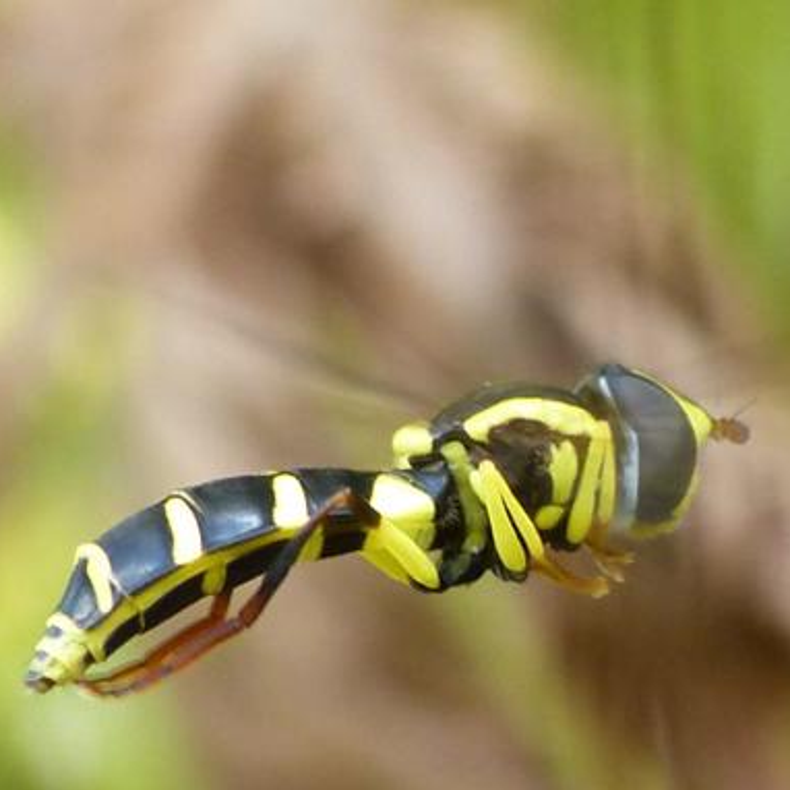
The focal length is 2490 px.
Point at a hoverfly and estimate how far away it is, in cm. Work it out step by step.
Position in the image: (391, 520)
Endpoints: (50, 619), (739, 420)
Size in pixels = √((739 − 50)² + (619 − 420)²) = 717 px
Physical size ≈ 1.1 cm
Distance from the camera = focal length × physical size ÷ size in pixels = 2490 × 1.1 ÷ 717 = 3.8 cm
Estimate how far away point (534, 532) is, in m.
0.040
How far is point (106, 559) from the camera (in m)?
0.037
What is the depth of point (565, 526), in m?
0.040
